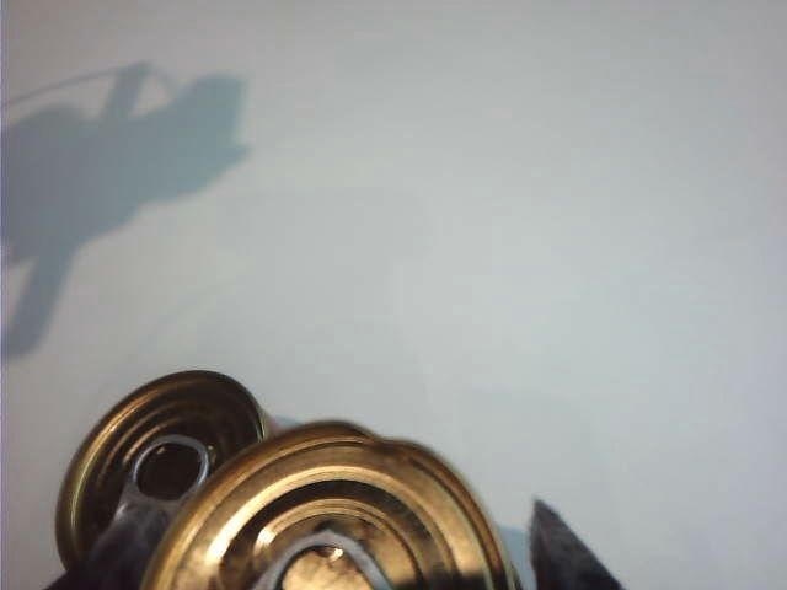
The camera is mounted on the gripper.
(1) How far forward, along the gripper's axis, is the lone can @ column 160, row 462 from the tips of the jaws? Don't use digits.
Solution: Three centimetres
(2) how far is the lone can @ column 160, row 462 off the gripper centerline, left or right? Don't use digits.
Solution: Five centimetres to the left
